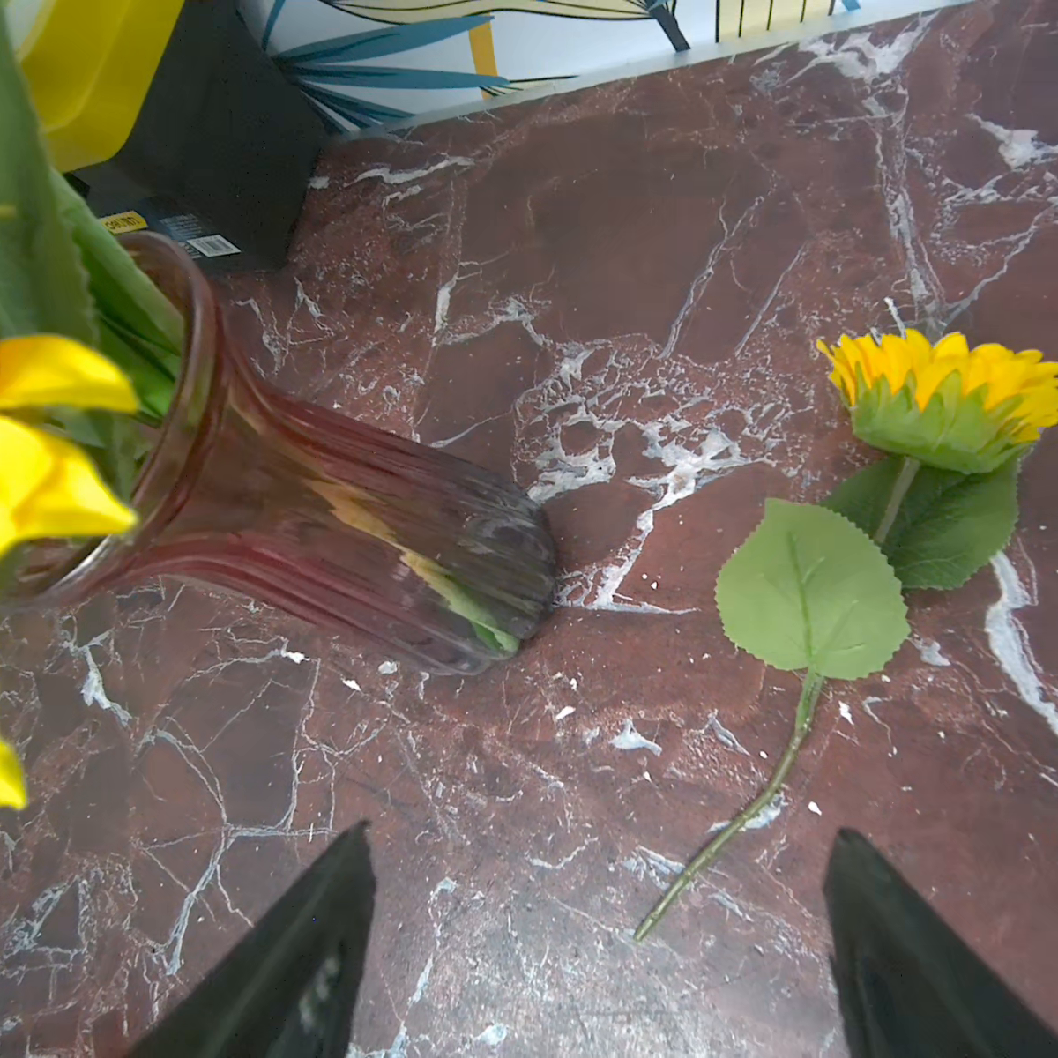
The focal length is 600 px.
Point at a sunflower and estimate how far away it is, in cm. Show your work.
Position in the image: (952, 406)
Edges: (922, 463), (949, 334)
Size in pixels = sqrt((949 - 922)**2 + (463 - 334)**2) = 132 px
Actual size ~ 4.8 cm
Distance = focal length * actual size / size in pixels = 600 * 4.8 / 132 = 21.8 cm
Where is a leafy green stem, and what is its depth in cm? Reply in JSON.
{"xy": [705, 857], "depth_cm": 26.4}
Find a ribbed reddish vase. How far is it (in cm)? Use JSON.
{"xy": [294, 509], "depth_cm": 19.0}
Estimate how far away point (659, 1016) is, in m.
0.258
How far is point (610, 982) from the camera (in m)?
0.268
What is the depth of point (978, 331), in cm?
28.4
